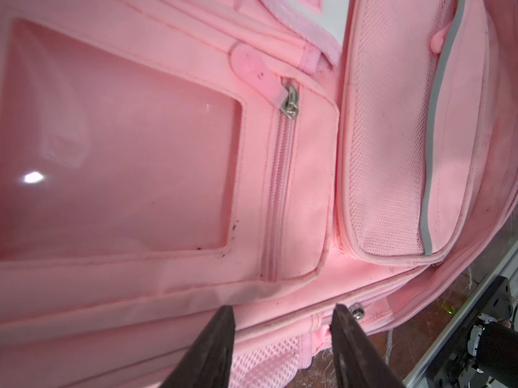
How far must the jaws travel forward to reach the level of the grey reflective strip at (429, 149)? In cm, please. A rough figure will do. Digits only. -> 10
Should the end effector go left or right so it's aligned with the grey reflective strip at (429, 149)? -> right
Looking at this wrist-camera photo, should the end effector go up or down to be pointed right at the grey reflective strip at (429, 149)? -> up
